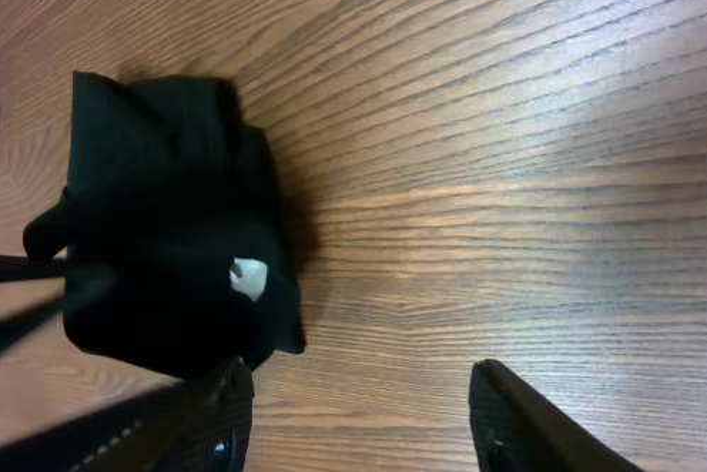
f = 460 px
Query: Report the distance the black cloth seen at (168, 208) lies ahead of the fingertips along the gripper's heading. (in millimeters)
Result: 194 mm
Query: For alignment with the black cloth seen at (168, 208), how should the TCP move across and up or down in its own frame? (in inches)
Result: left: 4.8 in, down: 1.9 in
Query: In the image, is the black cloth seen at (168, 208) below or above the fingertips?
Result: above
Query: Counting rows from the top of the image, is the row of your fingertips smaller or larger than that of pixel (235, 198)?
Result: larger
